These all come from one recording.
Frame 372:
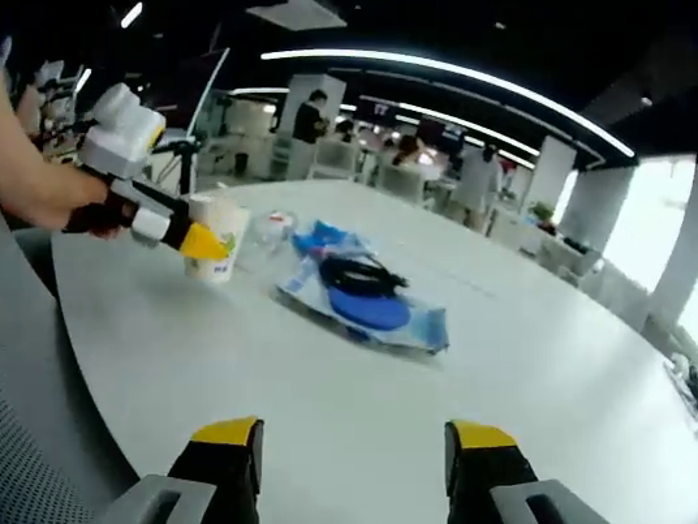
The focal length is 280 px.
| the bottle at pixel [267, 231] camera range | 0.4 metres. |
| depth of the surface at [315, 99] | 3.1 metres. |
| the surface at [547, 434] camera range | 0.2 metres. |
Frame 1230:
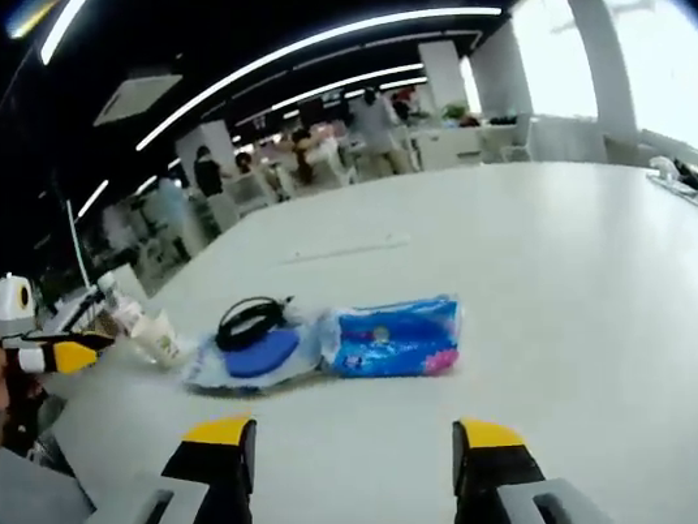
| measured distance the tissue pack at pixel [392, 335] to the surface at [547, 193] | 0.6 metres. |
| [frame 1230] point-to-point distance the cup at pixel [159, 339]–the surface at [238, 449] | 0.4 metres. |
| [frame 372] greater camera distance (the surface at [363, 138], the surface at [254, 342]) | The surface at [363, 138]. |
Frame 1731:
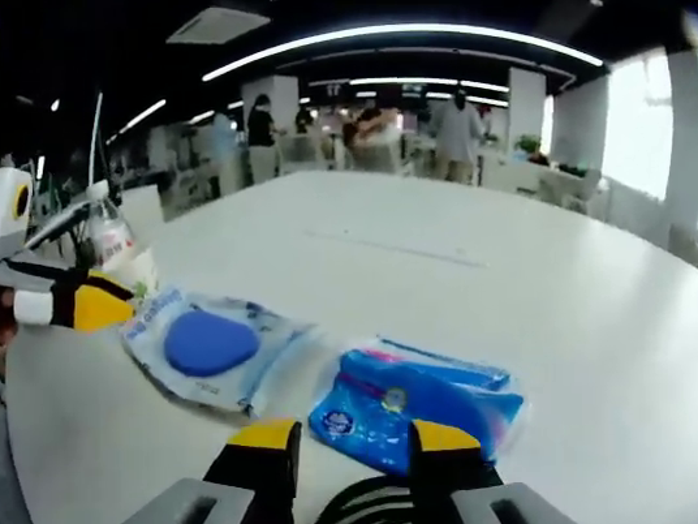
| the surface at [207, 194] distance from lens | 3.9 metres. |
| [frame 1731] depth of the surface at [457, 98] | 2.1 metres. |
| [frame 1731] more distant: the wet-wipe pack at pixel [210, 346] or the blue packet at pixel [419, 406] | The wet-wipe pack. |
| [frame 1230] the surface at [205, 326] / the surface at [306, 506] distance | 0.4 metres. |
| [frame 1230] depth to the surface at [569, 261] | 0.3 metres. |
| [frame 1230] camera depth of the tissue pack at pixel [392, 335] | 0.3 metres. |
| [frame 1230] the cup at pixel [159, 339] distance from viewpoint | 0.3 metres. |
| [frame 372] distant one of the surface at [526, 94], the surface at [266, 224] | The surface at [526, 94]. |
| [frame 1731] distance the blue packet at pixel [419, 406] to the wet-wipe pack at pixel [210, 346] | 0.2 metres. |
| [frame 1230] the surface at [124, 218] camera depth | 3.8 metres. |
